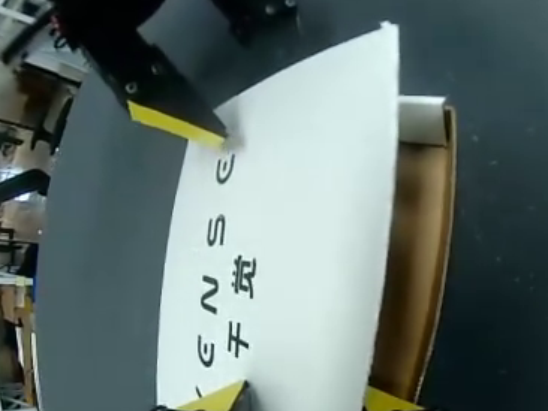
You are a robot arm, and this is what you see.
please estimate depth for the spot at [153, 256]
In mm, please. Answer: I'd estimate 254 mm.
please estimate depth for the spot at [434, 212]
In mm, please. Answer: I'd estimate 137 mm.
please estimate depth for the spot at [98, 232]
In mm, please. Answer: I'd estimate 324 mm.
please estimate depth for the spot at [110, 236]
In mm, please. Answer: I'd estimate 305 mm.
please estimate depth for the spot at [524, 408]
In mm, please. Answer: I'd estimate 91 mm.
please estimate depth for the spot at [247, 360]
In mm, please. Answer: I'd estimate 111 mm.
